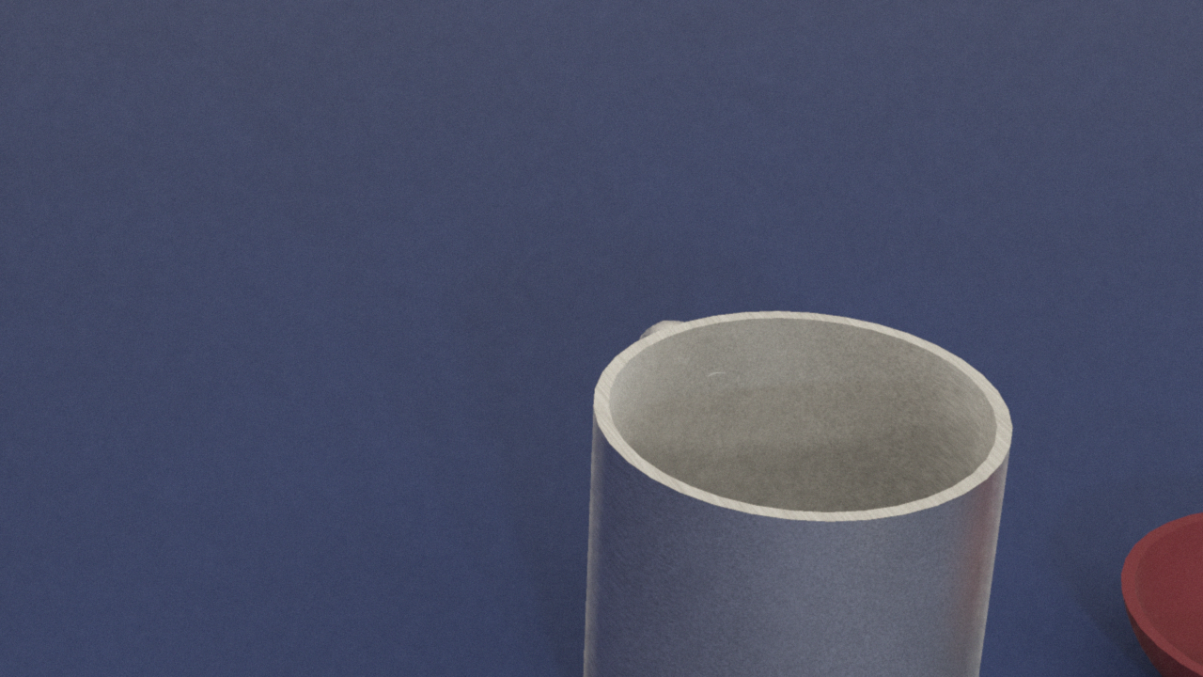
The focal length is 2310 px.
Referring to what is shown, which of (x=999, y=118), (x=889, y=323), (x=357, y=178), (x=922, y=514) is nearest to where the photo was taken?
(x=922, y=514)

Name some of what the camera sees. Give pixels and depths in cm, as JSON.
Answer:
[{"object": "mug", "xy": [799, 450], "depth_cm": 50.9}]

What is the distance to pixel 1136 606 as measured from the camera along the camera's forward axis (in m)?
0.509

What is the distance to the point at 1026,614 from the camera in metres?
0.547

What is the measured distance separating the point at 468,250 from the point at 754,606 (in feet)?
0.964

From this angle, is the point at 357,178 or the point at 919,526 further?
the point at 357,178

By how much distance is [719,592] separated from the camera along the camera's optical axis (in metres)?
0.436

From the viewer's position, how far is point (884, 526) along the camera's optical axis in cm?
42.6

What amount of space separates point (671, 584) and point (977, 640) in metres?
0.068

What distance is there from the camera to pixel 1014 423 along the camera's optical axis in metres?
0.627

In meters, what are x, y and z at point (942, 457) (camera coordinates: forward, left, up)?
(0.489, -0.072, -0.025)

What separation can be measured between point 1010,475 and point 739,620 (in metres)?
0.186

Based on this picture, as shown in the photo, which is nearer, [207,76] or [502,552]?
[502,552]

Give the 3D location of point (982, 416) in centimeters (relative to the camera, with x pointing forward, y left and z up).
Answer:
(47.0, -7.7, -1.6)

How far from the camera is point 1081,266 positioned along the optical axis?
71.4 cm

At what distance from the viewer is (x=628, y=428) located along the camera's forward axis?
48.4 centimetres

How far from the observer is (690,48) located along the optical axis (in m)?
0.867

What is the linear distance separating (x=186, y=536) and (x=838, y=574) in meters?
0.198
